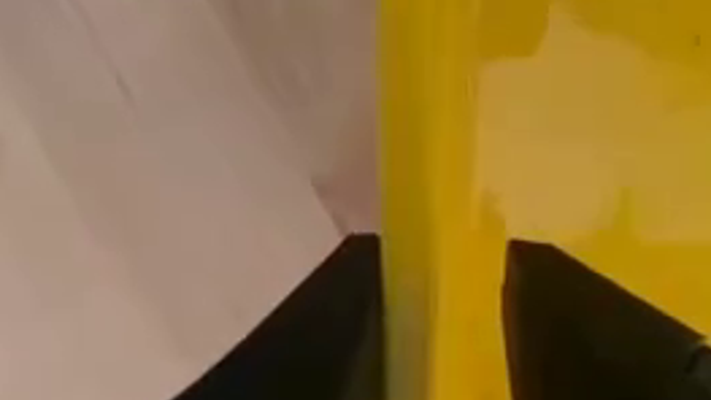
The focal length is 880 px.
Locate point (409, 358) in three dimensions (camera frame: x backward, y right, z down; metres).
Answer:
(-0.100, 0.006, 0.018)

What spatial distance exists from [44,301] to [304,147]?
6.8 cm

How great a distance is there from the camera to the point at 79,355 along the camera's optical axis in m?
0.198

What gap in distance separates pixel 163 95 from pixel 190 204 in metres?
0.024

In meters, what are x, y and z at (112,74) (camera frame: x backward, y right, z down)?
(-0.174, -0.049, -0.025)

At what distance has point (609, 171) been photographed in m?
0.164

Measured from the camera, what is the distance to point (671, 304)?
0.174 metres

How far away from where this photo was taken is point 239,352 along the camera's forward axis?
0.243ft

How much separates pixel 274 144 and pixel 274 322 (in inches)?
3.97

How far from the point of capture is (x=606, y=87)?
0.158 meters

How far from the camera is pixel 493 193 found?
167mm

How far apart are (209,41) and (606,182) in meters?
0.082

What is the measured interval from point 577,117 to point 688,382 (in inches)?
3.80

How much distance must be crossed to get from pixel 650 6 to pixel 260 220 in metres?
0.088

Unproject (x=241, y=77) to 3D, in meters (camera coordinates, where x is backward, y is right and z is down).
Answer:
(-0.173, -0.023, -0.025)

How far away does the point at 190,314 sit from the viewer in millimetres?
193

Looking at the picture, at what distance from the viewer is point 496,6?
15.3cm

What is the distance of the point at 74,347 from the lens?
0.197 metres
